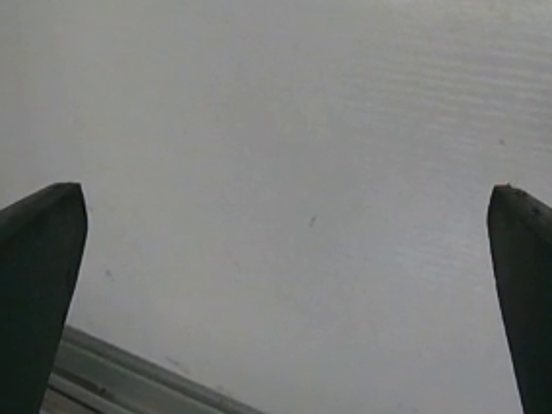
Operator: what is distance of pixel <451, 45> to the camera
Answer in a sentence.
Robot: Pixel <451, 45> sits 0.280 metres from the camera.
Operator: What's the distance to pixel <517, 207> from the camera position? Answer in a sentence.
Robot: Pixel <517, 207> sits 0.128 metres from the camera.
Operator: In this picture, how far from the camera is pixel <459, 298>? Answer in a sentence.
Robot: Pixel <459, 298> is at a depth of 0.309 metres.
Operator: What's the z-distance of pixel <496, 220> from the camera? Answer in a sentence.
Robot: The depth of pixel <496, 220> is 0.144 metres.
